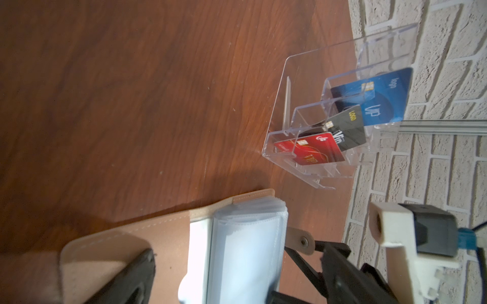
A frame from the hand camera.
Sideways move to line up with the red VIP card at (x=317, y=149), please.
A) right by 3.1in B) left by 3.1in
A) right by 3.1in

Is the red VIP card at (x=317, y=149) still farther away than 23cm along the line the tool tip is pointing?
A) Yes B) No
B) No

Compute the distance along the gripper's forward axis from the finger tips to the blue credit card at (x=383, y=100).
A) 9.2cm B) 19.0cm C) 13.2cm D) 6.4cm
A) 9.2cm

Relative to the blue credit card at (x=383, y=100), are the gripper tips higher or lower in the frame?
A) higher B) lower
B) lower

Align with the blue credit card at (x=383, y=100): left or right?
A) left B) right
B) right

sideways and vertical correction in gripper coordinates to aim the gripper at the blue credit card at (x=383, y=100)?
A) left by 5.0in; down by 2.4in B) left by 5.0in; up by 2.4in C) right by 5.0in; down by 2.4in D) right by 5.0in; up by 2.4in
D) right by 5.0in; up by 2.4in

